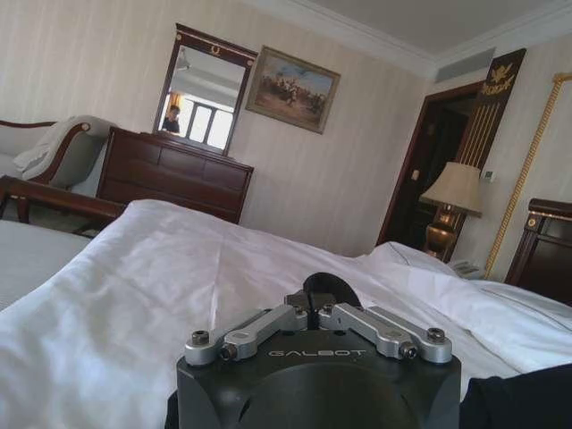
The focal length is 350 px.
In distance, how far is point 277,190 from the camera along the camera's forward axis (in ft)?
11.701

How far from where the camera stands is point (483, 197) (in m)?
2.567

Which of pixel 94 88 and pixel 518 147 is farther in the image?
pixel 94 88

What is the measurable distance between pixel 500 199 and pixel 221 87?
248.2 cm

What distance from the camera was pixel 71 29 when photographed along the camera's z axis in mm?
2956

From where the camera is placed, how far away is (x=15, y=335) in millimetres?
427

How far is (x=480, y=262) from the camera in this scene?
2427mm

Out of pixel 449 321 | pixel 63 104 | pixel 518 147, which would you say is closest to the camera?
pixel 449 321

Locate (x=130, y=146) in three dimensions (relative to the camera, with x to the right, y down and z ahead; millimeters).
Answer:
(-1252, -578, 2770)

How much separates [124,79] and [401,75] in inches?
105.48

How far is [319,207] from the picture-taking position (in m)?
3.686

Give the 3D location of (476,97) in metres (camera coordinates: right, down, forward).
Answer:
(1.611, -1.040, 2.998)

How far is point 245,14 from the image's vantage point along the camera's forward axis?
3212mm

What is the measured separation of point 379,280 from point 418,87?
2989 mm

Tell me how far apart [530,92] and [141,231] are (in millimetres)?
2655

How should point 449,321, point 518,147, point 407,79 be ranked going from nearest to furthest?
1. point 449,321
2. point 518,147
3. point 407,79

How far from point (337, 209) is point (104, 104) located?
2.426 meters

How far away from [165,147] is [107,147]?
1.433 ft

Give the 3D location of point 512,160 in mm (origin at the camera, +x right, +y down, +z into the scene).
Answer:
(1534, -403, 2399)

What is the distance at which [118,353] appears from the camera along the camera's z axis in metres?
0.448

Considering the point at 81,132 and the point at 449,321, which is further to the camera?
the point at 81,132

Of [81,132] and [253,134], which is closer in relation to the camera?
[81,132]

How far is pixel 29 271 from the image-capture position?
96.0cm
